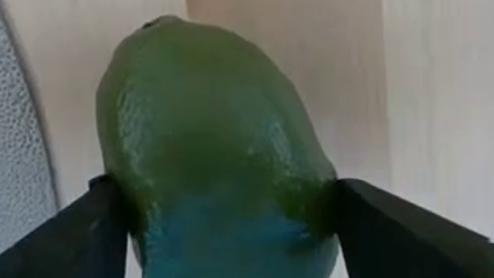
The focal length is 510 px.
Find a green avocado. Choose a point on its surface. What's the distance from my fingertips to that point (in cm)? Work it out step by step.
Where the fingertips would meet: pixel (231, 207), depth ≈ 10.9 cm
Green avocado: pixel (217, 201), depth ≈ 9.5 cm
Ahead = object depth − fingertip depth = 9.5 − 10.9 = -1.4 cm
Right of the fingertips ≈ -0.4 cm
Down from the fingertips ≈ -0.3 cm
Total distance = √(ahead² + right² + down²) = √((-1.4)² + (-0.4)² + (-0.3)²) = 1.5 cm
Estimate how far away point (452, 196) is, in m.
0.13
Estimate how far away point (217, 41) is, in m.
0.10
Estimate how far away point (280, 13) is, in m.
0.12
